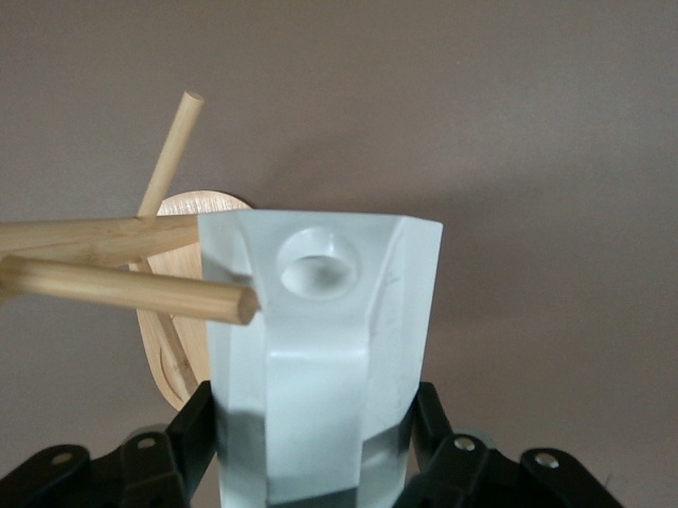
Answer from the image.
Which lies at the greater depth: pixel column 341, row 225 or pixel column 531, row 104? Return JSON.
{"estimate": "pixel column 531, row 104"}

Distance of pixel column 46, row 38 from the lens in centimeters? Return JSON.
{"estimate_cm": 33.9}

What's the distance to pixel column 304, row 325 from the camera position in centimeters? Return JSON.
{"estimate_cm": 10.8}

